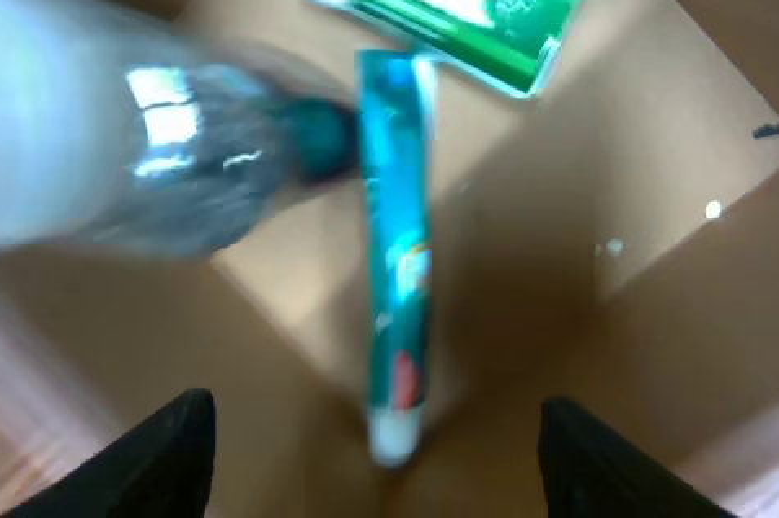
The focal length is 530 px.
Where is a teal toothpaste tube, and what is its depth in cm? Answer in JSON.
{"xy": [396, 241], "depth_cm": 17.0}
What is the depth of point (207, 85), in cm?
9.8
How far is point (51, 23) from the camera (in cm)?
8.0
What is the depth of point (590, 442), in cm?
7.4
